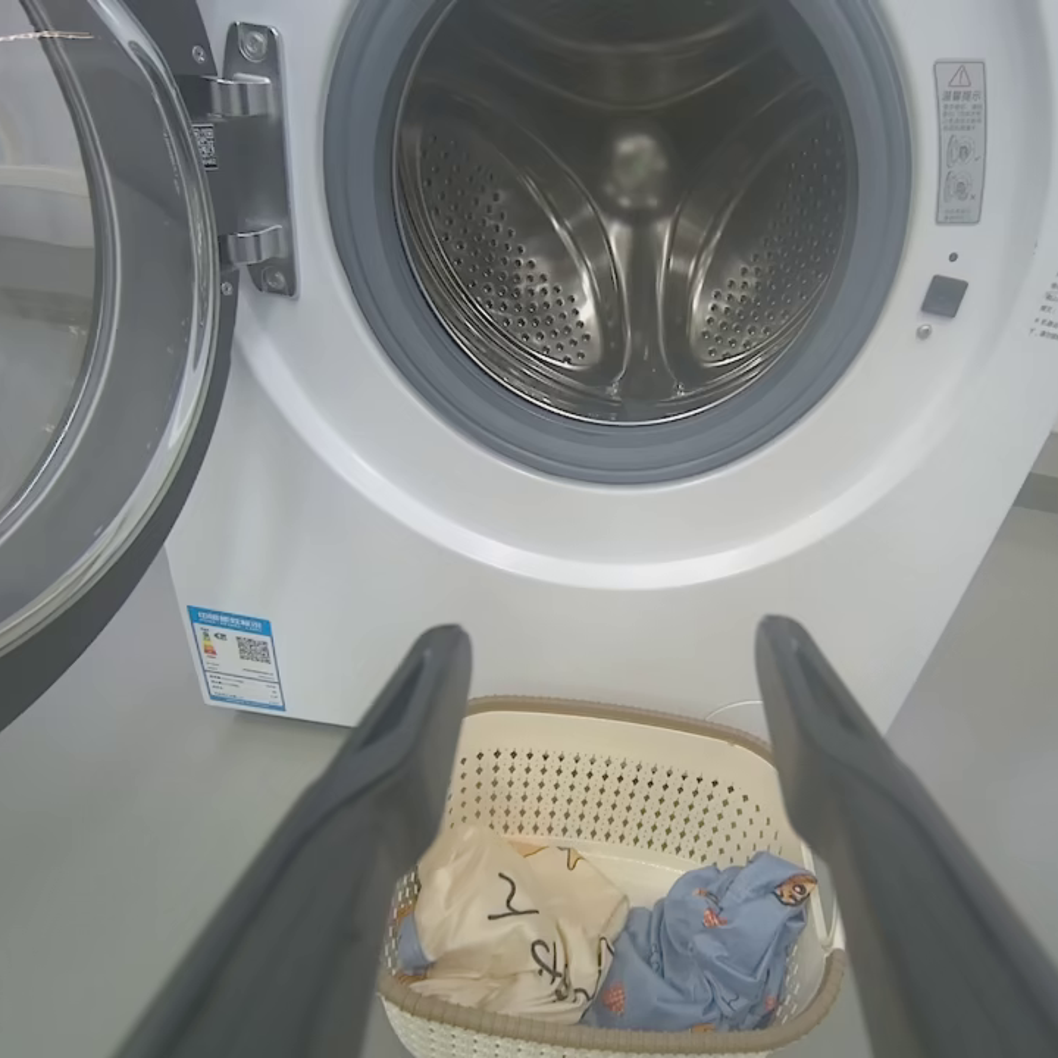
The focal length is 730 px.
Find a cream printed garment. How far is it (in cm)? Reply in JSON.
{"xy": [519, 913], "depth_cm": 44.5}
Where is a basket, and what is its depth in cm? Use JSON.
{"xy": [629, 783], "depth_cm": 55.0}
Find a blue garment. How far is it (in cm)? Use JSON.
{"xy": [701, 949], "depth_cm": 42.1}
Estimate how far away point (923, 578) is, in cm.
50.3
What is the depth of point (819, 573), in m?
0.504
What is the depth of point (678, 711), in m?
0.580
